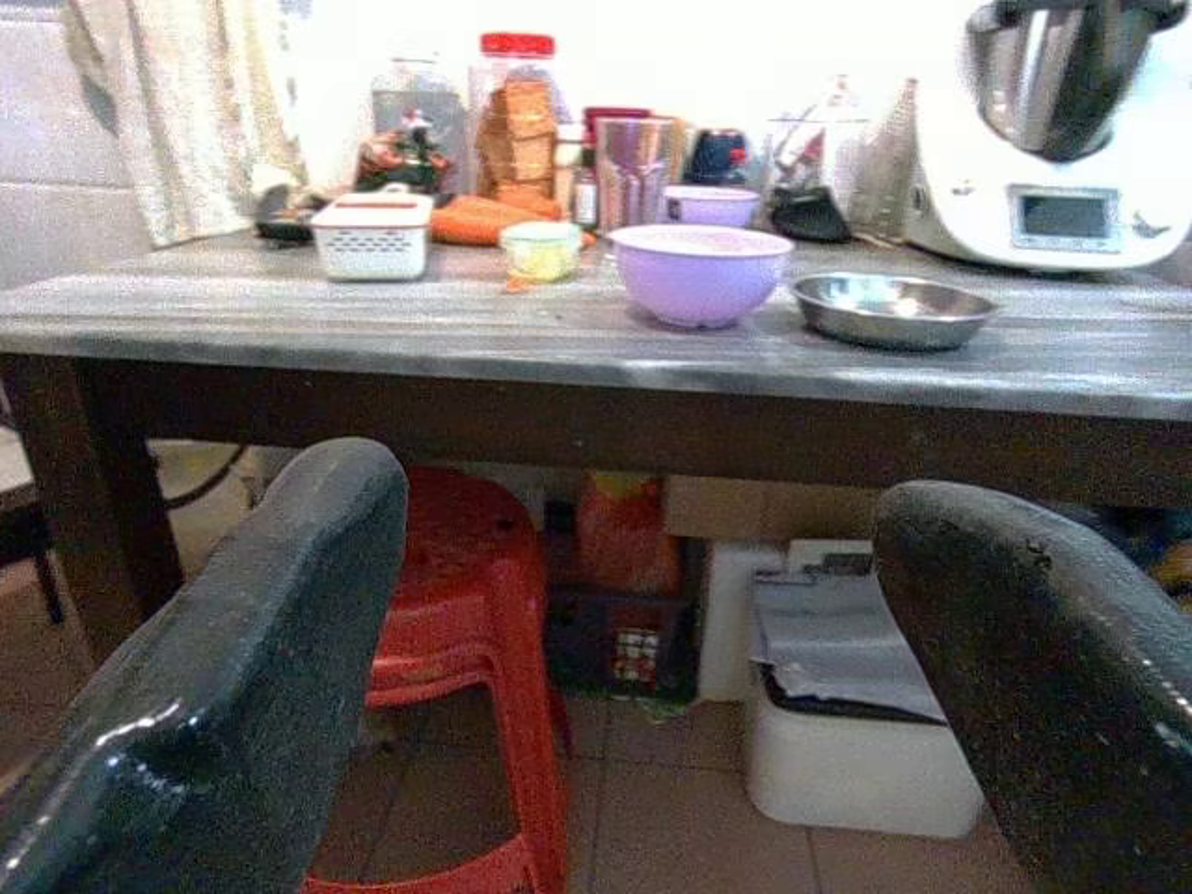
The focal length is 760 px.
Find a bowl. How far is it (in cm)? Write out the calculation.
Location: (693, 274)
Endpoints: (621, 275), (779, 275)
Apparent span = 779 − 621 = 158 px
True span ≈ 11.8 cm
Depth = focal length × true span / apparent span = 760 × 11.8 / 158 = 56.8 cm
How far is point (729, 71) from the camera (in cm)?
105.4
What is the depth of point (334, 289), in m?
0.67
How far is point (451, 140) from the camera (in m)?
1.04
